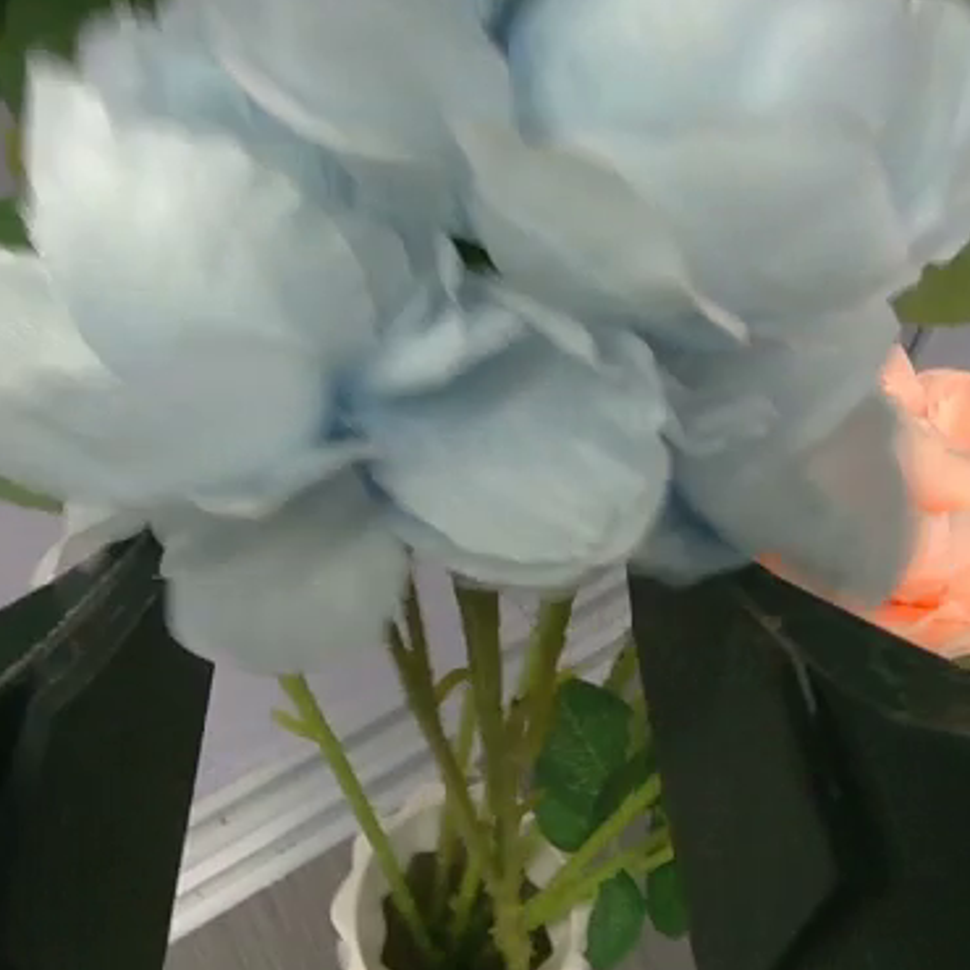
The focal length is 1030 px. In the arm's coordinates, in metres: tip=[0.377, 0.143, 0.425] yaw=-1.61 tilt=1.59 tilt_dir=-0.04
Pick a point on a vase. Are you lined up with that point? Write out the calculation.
Vase: at (355, 913)
Where the gripper would land if lowered straight down: (425, 527)
Offset right in the picture ≈ -0.022 m
Offset up in the picture ≈ -0.007 m
Picture right, in the arm's axes = (cos(yaw), sin(yaw)) = (cos(-1.61), sin(-1.61)) = (-0.039, -0.999)
Picture up, in the arm's axes = (-sin(yaw), cos(yaw)) = (0.999, -0.039)
Move = offset right × picture right + offset up × picture up = -0.022 × (-0.039, -0.999) + (-0.007) × (0.999, -0.039) = (-0.006, 0.022) m
Goal = tip + move = (0.377, 0.143) + (-0.006, 0.022) = (0.371, 0.165) m
Distance to move = √((-0.006)² + 0.022²) = 0.023 m
Lined up (within 0.02 m)? 0.023 ≥ 0.02, so no
